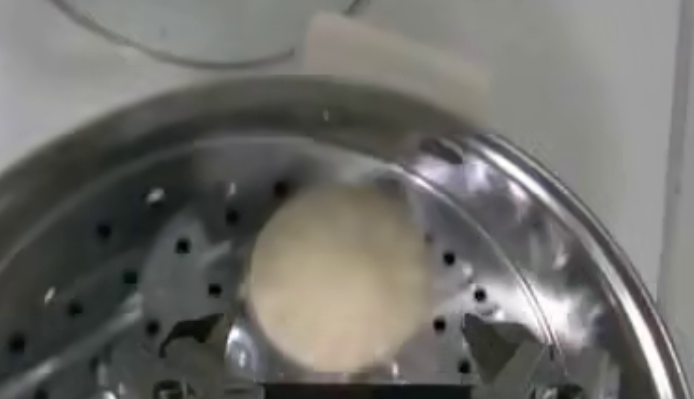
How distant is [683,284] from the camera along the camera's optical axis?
0.491 metres

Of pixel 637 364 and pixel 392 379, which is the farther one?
pixel 392 379

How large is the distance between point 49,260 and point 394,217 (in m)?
0.137

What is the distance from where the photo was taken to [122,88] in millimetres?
400

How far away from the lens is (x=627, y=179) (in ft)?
1.634

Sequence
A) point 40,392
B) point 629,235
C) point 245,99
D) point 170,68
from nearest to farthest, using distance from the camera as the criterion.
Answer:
1. point 245,99
2. point 40,392
3. point 170,68
4. point 629,235

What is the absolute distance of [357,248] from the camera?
23.8 centimetres

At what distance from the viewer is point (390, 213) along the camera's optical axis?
250mm

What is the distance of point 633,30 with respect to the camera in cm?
51.9

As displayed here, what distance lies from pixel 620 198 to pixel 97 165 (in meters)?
0.410

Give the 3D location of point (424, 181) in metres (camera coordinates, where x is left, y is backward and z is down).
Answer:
(-0.032, -0.258, -0.007)

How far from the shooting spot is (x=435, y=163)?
0.246 m

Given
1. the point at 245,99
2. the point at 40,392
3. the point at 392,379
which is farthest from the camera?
the point at 392,379

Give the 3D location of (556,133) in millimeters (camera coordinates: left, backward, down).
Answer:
(-162, -485, -51)

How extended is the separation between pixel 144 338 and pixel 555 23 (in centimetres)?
40.4

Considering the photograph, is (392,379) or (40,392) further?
(392,379)

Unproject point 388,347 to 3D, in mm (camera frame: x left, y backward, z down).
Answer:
(-16, -245, 58)

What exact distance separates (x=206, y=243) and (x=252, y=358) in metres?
0.055

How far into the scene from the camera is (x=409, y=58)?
0.801ft

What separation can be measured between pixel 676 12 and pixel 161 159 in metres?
0.479

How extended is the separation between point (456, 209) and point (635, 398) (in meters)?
0.098

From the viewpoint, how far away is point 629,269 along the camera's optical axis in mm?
235
